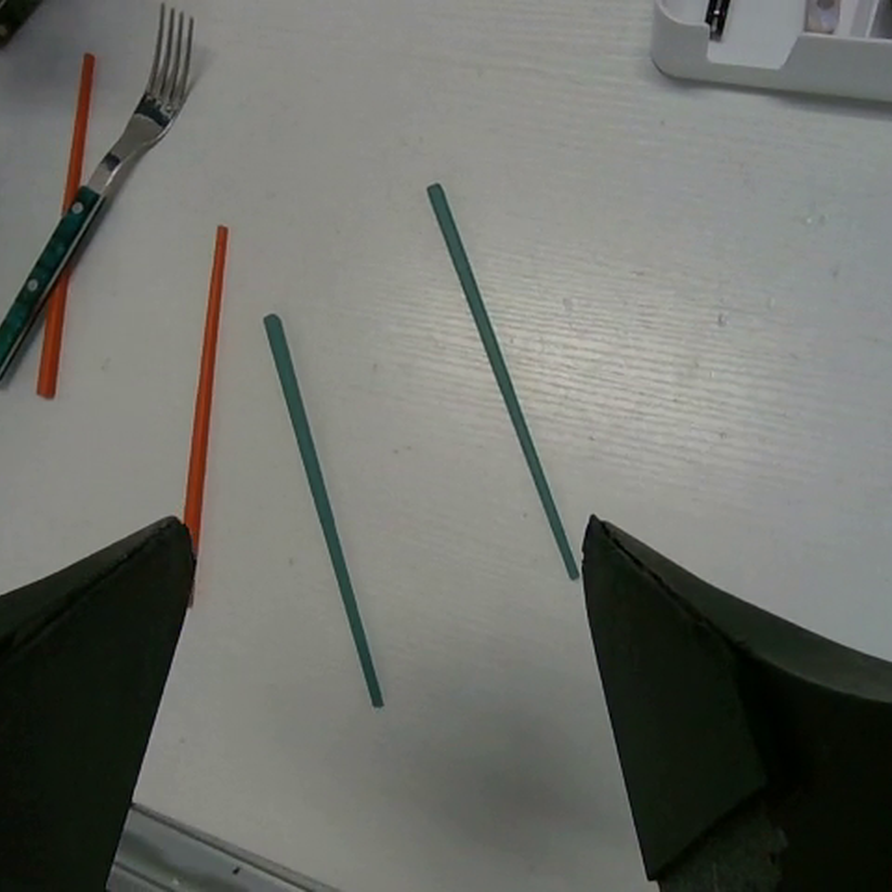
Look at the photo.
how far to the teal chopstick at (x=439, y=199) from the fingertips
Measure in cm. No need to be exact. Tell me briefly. roughly 23 cm
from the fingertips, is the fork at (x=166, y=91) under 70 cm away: yes
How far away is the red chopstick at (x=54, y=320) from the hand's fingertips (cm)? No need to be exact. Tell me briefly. Something like 31 cm.
